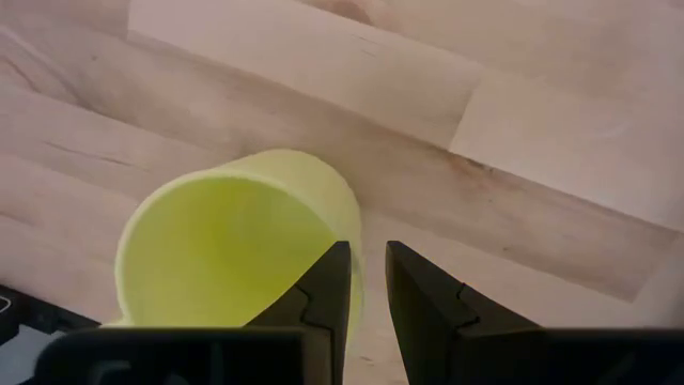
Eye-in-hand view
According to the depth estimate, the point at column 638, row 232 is 0.183 metres from the camera.
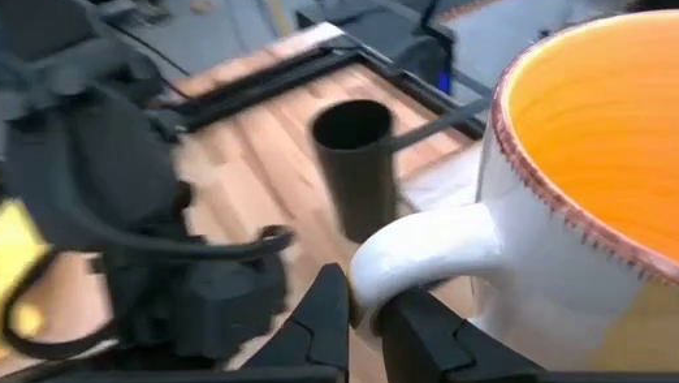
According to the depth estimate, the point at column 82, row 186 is 0.175 metres from the camera.
